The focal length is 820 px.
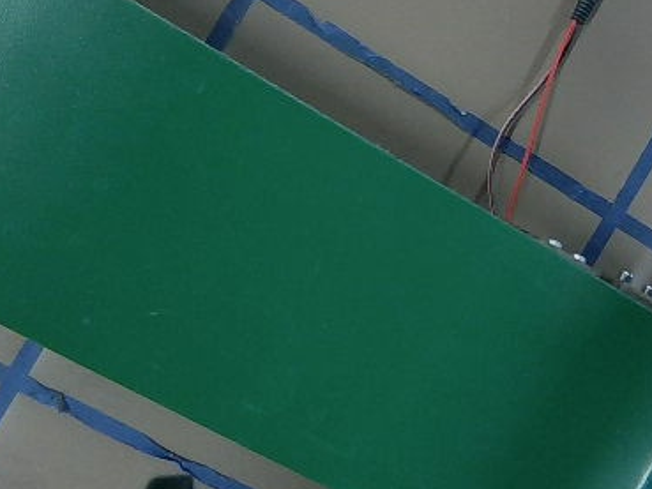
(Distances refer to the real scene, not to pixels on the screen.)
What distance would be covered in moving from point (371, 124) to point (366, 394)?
0.143m

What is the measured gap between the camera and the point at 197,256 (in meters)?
0.366

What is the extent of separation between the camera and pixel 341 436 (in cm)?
38.6

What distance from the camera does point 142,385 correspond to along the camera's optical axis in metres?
0.372

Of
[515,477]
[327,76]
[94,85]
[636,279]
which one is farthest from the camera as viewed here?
[636,279]

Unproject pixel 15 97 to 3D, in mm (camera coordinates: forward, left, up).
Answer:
(348, 129, 61)

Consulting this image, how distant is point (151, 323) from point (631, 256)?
0.270m

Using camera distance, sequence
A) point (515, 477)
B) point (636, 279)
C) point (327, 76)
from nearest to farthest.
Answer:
point (515, 477), point (327, 76), point (636, 279)

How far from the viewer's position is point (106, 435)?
452 millimetres

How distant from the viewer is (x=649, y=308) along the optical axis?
0.391 meters

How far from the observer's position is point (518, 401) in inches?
15.45

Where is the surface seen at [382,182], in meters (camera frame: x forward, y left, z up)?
(0.367, -0.025, 0.028)

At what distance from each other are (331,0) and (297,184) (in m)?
0.117

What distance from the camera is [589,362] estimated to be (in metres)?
0.392

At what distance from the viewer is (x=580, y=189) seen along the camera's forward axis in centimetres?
45.3

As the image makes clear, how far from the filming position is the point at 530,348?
388mm

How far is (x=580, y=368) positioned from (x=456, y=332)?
2.54 inches

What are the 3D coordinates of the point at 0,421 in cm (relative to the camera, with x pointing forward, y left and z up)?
(44.5, 16.8, -9.1)

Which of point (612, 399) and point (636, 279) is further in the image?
point (636, 279)

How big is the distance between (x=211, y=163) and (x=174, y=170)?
16 millimetres

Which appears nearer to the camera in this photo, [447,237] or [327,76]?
[447,237]

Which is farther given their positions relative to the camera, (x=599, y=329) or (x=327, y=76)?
(x=327, y=76)

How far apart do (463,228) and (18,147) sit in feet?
0.642
